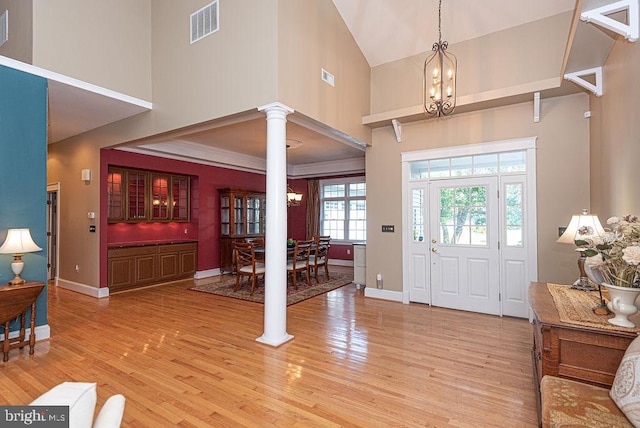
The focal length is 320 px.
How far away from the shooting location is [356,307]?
16.4 ft

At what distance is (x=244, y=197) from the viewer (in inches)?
322

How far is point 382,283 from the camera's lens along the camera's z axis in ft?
17.9

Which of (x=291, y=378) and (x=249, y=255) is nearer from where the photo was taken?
(x=291, y=378)

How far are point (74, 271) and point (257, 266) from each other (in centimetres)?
352

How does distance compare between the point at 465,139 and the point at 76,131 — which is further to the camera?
the point at 76,131

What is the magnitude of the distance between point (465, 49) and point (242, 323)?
194 inches

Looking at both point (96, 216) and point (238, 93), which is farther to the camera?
point (96, 216)

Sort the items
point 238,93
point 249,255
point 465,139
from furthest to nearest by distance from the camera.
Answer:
point 249,255, point 465,139, point 238,93

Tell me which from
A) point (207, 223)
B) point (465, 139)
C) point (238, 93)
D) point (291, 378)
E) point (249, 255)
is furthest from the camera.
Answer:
point (207, 223)

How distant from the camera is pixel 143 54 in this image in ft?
15.9

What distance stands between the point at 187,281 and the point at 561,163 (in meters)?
6.95

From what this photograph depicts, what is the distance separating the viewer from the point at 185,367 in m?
3.03

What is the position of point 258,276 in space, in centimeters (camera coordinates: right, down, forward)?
(-122, 124, 645)

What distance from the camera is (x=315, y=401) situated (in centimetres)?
247

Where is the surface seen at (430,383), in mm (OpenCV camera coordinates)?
(930, 1427, 2732)

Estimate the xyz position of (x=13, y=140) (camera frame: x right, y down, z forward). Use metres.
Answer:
(-3.42, -0.82, 3.62)

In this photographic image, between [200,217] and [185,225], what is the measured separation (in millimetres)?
390

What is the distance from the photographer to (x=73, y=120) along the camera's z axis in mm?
5359

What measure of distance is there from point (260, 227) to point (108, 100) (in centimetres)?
469

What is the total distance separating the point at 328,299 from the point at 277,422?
3.28 m

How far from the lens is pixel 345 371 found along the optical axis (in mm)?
2943

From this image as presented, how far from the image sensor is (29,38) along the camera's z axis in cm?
391
